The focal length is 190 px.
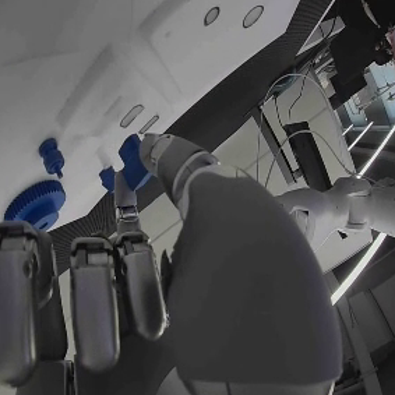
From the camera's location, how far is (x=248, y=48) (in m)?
0.191

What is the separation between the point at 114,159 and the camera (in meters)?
0.216

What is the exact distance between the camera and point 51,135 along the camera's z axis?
10.0cm

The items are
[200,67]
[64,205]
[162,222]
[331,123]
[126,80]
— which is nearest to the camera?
[126,80]

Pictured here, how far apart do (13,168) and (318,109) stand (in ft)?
5.129

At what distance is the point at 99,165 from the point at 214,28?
164 millimetres

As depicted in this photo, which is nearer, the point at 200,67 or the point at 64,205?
the point at 200,67

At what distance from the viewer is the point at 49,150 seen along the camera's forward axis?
102 mm

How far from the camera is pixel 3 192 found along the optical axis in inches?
3.55

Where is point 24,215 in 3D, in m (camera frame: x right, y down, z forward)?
(-0.142, 0.009, 0.113)

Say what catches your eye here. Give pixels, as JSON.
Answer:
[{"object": "small blue peg", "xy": [131, 155]}]

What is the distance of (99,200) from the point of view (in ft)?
1.046

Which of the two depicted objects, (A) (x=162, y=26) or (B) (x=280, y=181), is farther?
(B) (x=280, y=181)

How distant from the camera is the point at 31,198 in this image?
0.379ft

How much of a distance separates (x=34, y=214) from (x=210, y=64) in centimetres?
19.8

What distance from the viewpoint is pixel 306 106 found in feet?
3.936

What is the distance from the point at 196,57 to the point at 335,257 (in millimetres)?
1780

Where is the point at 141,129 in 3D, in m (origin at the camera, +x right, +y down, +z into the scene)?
(-0.058, -0.060, 0.192)
